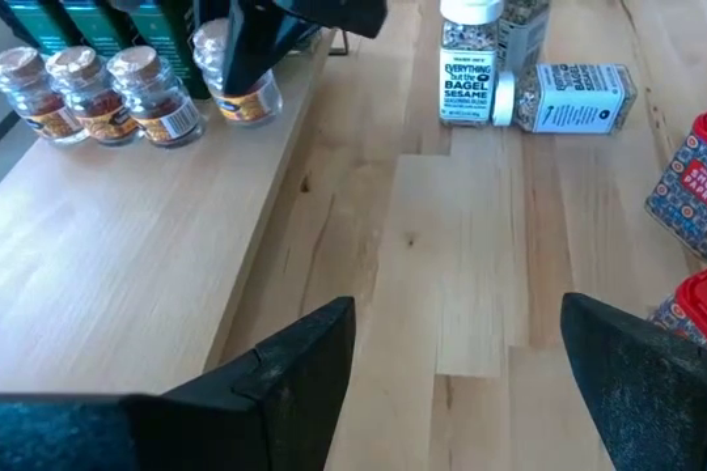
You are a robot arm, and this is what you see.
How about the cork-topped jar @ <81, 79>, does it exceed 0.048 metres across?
No

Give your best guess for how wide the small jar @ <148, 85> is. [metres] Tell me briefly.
My estimate is 0.040 metres.

